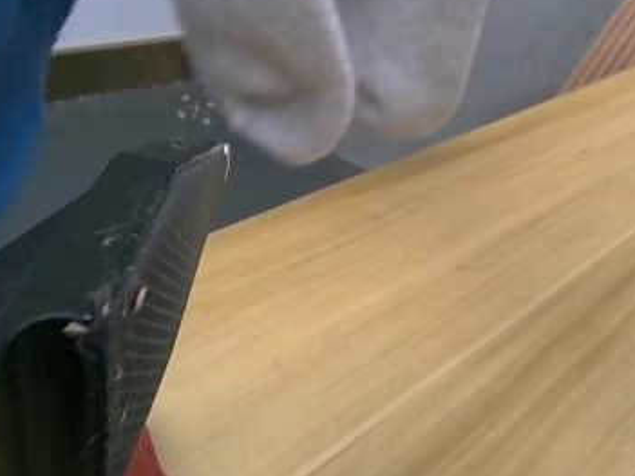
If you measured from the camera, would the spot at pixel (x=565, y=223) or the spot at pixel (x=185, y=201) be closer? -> The spot at pixel (x=185, y=201)
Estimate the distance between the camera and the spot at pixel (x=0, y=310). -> Around 6.6 centimeters
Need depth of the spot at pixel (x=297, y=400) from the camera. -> Around 28.9 centimeters
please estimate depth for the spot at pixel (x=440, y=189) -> Around 39.3 centimeters
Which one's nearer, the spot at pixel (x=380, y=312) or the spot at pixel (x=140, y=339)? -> The spot at pixel (x=140, y=339)
